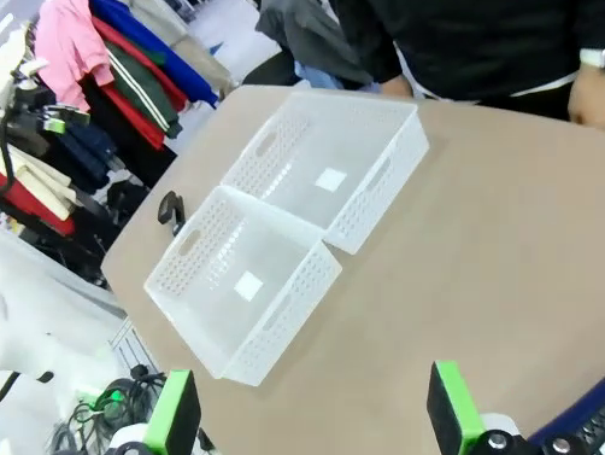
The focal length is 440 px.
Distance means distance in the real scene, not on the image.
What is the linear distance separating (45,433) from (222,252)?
74.42 inches

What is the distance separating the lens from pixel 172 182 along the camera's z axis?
40.61 inches

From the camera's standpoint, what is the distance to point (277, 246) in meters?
0.666

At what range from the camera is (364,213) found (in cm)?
54.9

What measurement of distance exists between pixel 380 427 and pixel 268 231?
0.373 m

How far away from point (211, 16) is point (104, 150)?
4111 mm

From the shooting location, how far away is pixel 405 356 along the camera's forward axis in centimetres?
44.7

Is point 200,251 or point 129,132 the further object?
point 129,132

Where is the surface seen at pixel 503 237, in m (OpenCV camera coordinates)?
(0.224, 0.009, 0.455)

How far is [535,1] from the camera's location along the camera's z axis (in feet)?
1.625

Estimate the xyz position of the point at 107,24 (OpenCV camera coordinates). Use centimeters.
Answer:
(-88.1, -93.1, 171.2)

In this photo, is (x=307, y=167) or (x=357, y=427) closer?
(x=357, y=427)

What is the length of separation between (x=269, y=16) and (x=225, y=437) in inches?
80.46

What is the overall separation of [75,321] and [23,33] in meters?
1.441

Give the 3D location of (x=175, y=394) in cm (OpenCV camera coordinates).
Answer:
(-3.8, 4.9, 11.9)

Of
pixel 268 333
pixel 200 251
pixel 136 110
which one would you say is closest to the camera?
pixel 268 333

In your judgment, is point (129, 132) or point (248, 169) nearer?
point (248, 169)

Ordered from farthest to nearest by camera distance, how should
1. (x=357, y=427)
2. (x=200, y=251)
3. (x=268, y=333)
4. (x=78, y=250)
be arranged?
(x=78, y=250) → (x=200, y=251) → (x=268, y=333) → (x=357, y=427)

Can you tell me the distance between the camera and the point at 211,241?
0.741m

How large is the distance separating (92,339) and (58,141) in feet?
3.274

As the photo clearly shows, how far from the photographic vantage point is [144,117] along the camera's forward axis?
187.5 cm

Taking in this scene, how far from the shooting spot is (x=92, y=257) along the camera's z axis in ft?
8.526

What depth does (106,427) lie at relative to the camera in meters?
0.831
